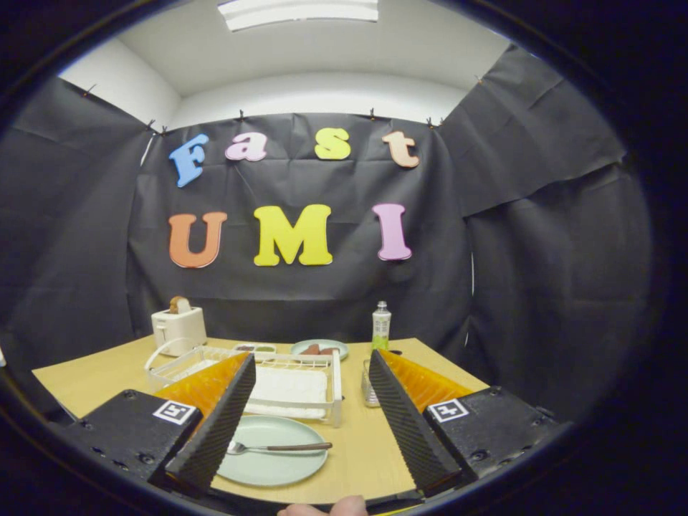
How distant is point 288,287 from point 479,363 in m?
1.028

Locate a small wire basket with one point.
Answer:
[368, 390]

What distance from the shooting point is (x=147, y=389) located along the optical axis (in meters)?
0.277

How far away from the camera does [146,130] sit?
77.2 cm

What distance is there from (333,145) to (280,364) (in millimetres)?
1191

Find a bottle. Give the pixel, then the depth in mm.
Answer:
(381, 325), 699 mm

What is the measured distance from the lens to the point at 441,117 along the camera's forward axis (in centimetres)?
122.0

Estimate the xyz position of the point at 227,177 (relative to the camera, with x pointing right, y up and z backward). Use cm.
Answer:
(-56.3, 46.8, -97.7)

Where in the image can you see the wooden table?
(99,380)

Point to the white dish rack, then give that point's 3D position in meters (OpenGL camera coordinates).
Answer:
(335, 383), at (-0.007, -0.259, -0.358)

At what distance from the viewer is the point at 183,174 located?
918 mm

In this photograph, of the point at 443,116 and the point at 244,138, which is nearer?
the point at 244,138

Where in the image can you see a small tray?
(254, 348)

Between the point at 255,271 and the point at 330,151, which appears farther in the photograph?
the point at 330,151

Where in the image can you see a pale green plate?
(271, 459)

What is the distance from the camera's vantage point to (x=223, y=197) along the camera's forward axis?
3.163ft

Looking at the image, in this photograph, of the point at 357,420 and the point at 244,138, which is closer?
the point at 357,420

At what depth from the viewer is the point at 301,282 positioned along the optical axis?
0.985 meters

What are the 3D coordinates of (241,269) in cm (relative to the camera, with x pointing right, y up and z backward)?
(-44.7, -5.5, -94.8)

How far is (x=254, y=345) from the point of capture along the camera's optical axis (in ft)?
2.462

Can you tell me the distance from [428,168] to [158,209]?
145.5 centimetres

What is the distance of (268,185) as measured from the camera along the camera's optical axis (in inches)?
40.04

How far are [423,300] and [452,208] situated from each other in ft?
1.861
